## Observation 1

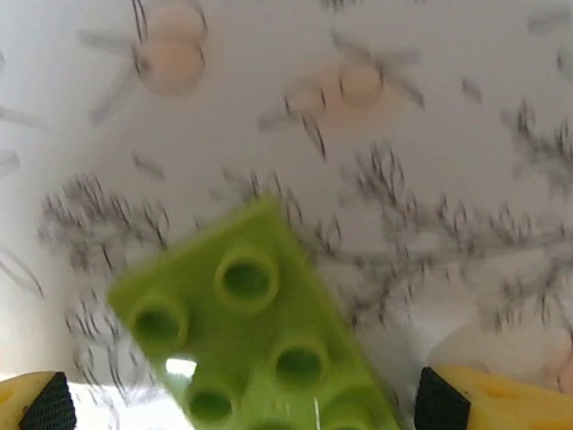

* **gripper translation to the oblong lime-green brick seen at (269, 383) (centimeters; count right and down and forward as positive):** (0.4, -0.8, -0.5)
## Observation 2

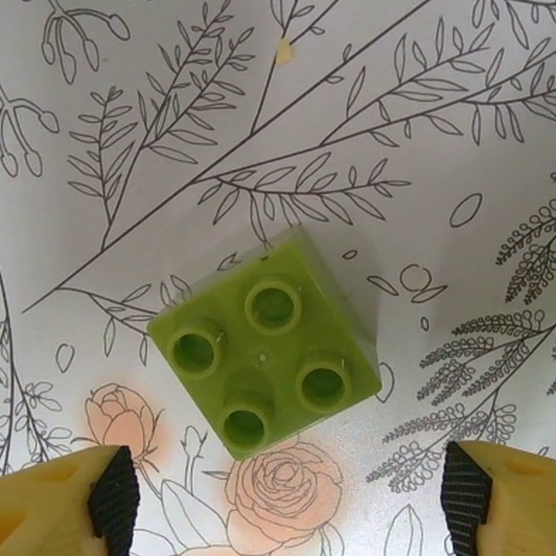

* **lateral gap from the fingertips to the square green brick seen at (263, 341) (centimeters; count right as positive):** -0.5
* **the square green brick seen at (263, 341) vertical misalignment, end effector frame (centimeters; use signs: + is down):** -1.8
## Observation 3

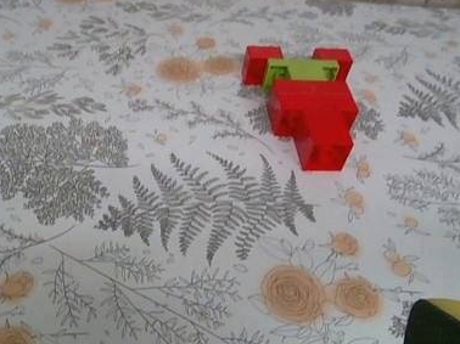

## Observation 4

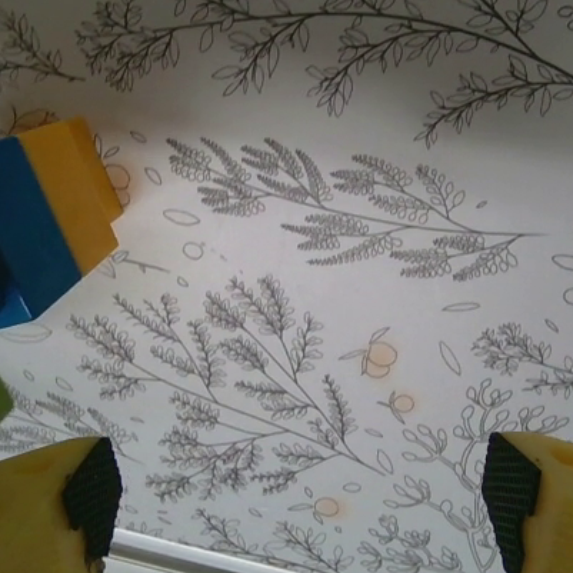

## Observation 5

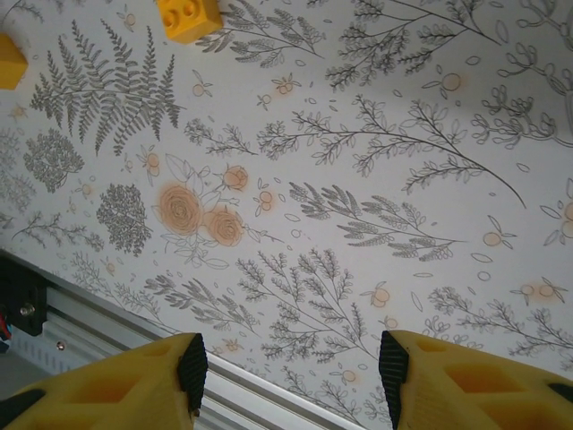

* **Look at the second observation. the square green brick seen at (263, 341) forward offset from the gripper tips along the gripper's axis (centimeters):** 1.2
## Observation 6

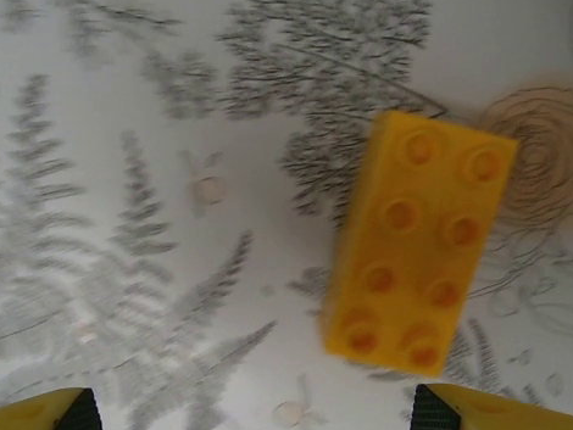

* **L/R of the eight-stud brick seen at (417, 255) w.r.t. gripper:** right
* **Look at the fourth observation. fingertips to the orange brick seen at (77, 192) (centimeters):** 9.3
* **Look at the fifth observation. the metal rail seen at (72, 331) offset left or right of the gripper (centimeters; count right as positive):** -22.4
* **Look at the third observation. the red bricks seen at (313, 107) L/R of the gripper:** right
